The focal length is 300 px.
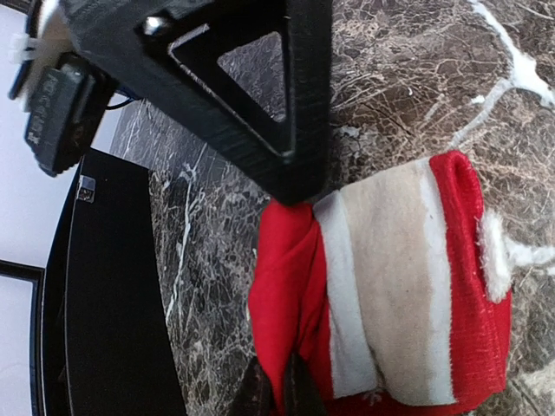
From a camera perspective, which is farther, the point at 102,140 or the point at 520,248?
the point at 102,140

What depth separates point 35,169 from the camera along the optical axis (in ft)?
1.411

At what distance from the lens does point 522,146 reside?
0.242 ft

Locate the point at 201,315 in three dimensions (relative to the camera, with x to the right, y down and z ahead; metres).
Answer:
(-0.042, 0.066, 0.173)

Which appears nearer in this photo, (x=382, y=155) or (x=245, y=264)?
(x=382, y=155)

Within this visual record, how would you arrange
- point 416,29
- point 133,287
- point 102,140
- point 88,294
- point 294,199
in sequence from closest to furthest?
point 294,199 → point 416,29 → point 88,294 → point 133,287 → point 102,140

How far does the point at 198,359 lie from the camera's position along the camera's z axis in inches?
6.51

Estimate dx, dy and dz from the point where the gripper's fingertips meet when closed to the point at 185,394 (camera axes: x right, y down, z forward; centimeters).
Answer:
(-5.9, 6.9, 7.3)

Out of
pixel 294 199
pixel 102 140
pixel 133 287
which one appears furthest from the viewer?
pixel 102 140

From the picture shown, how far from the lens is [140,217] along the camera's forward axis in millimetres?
258

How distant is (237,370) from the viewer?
14.0 cm

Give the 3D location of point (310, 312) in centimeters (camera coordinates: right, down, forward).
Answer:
(1.3, 3.4, 9.4)

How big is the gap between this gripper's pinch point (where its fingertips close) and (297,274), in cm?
3.4

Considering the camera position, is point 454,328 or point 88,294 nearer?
point 454,328

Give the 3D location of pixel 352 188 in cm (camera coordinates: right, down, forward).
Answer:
(3.0, -0.8, 10.5)

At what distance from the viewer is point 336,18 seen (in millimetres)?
156

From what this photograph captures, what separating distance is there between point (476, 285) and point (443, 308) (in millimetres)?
12

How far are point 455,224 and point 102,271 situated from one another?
215 mm

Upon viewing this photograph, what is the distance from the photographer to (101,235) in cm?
21.1

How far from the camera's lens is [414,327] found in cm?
7.6

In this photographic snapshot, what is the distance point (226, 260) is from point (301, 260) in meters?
0.083

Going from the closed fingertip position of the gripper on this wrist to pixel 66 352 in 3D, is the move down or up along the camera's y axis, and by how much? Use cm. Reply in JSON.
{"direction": "down", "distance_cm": 3.1}

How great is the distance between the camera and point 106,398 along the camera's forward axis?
0.431 ft

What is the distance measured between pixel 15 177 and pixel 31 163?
0.043 metres

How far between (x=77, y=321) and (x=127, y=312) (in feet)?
0.127

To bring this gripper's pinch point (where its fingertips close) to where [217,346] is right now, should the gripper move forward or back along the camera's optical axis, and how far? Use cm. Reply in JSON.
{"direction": "forward", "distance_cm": 6.4}

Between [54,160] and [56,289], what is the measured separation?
34.1 cm
